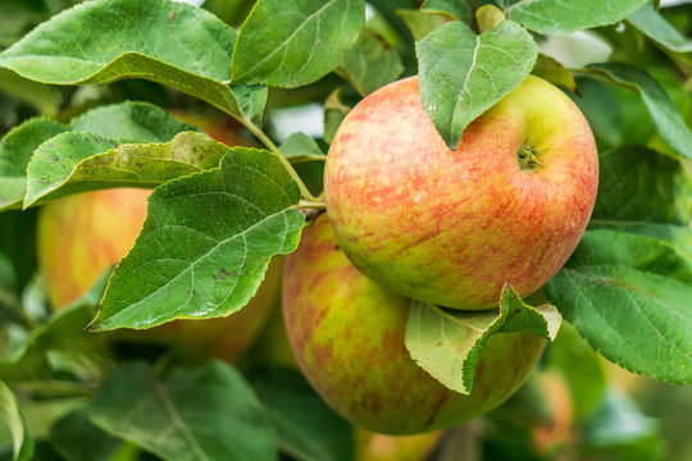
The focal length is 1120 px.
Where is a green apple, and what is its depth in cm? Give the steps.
Pixel: (460, 195)
Opposite edges: (327, 205), (596, 185)
Size in pixels = sqrt((596 - 327)^2 + (205 - 185)^2) = 270 px
Real size ≈ 7.4 cm
Distance = focal length * real size / size in pixels = 1120 * 7.4 / 270 = 30.7 cm
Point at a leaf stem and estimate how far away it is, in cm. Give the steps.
Pixel: (282, 160)
Opposite edges: (246, 119), (315, 201)
Size in pixels = sqrt((315 - 246)^2 + (201 - 119)^2) = 107 px
Real size ≈ 3.4 cm
Distance = focal length * real size / size in pixels = 1120 * 3.4 / 107 = 35.6 cm
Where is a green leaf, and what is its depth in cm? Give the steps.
Pixel: (204, 242)
Opposite edges: (96, 329), (286, 173)
Size in pixels = sqrt((286 - 96)^2 + (329 - 173)^2) = 246 px
Real size ≈ 6.7 cm
Distance = focal length * real size / size in pixels = 1120 * 6.7 / 246 = 30.5 cm
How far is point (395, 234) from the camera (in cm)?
31.0
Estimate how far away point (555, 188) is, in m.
0.308
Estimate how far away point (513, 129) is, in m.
0.310
